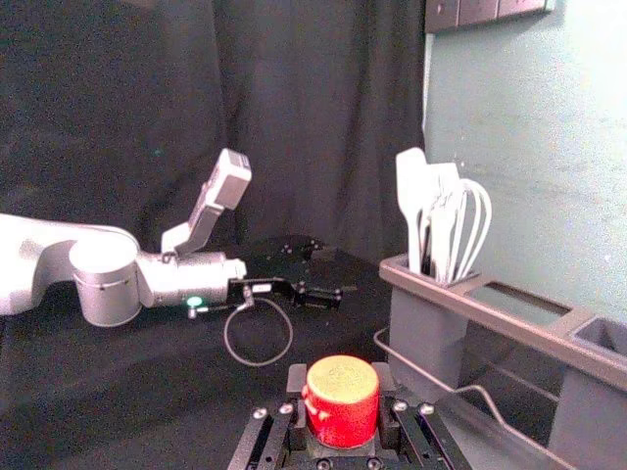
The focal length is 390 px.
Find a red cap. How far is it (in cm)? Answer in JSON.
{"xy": [342, 400], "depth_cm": 11.0}
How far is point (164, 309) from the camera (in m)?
0.59
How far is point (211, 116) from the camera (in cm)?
77.1
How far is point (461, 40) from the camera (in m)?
0.84
